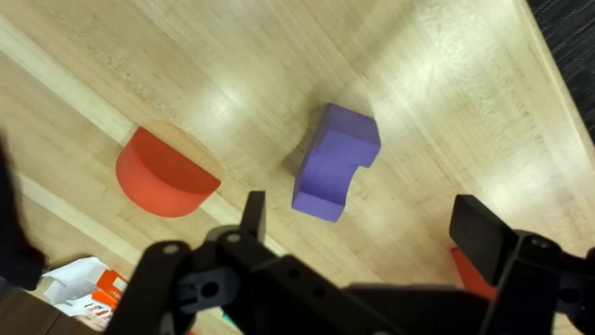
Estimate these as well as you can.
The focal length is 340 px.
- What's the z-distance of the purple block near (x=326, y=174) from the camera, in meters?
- About 0.243 meters.
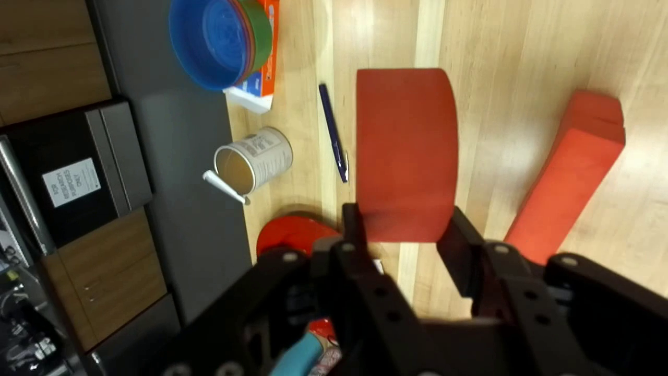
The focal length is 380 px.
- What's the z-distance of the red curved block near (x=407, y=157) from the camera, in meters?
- About 0.148 meters.
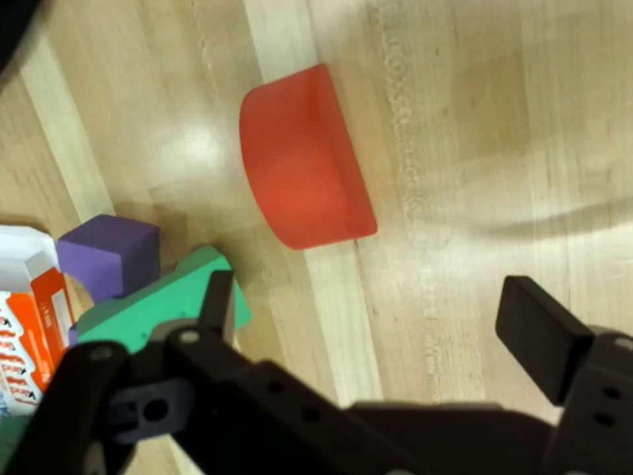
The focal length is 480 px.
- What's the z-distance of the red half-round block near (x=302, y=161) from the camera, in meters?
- About 0.187 meters.
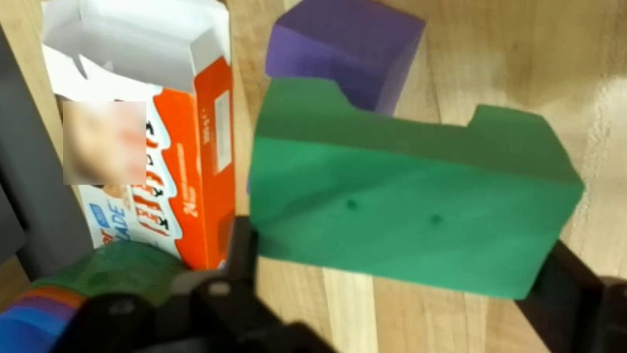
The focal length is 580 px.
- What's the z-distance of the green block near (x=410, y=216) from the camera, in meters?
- About 0.139 meters.
